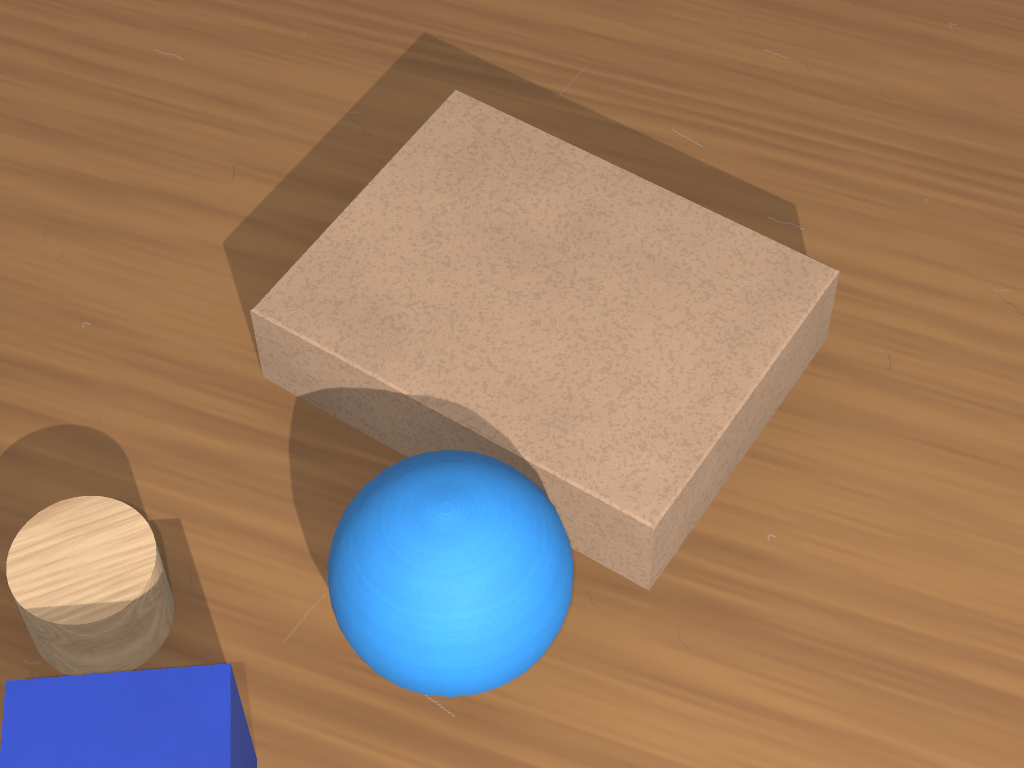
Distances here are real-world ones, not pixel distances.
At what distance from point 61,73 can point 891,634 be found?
1.144ft

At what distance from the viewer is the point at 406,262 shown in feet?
1.958

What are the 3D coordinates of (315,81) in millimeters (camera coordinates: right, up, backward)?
(-69, 106, -691)

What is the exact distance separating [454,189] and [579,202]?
1.54 inches

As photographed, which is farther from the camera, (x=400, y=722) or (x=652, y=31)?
(x=652, y=31)

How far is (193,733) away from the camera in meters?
0.484

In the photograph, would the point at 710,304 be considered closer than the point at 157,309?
Yes

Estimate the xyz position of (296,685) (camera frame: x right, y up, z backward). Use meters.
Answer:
(-0.060, -0.085, -0.554)

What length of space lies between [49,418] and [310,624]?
4.40 inches

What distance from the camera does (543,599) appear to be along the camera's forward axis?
0.514 meters

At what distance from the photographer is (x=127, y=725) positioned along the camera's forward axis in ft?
1.593

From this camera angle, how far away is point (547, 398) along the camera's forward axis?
22.31 inches

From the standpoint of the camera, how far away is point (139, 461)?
599mm

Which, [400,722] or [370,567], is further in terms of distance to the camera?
[400,722]

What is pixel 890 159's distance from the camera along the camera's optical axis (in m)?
0.666

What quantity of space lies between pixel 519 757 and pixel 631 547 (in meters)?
0.066

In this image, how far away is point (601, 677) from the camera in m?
0.554
